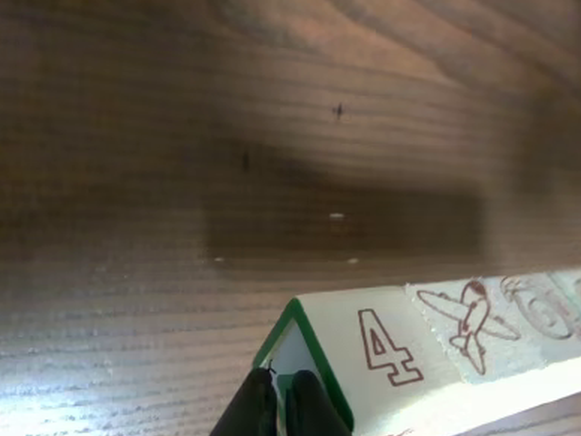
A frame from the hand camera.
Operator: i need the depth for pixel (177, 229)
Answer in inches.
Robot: Approximately 5.5 in.
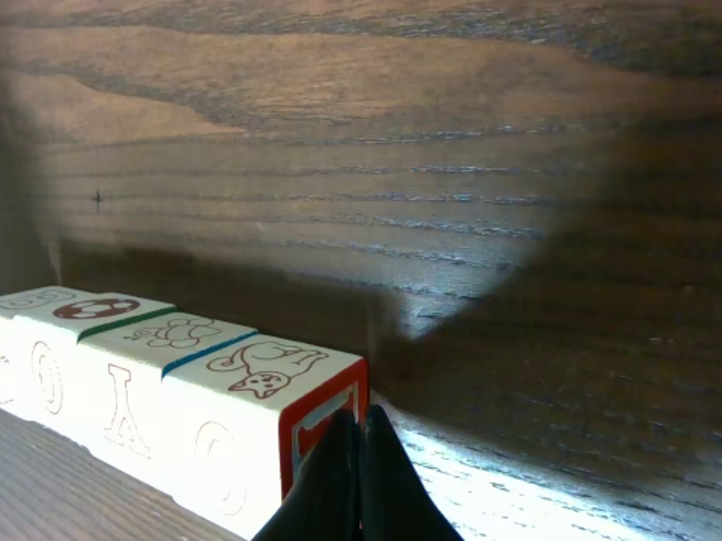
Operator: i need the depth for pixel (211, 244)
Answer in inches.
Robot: Approximately 4.8 in.
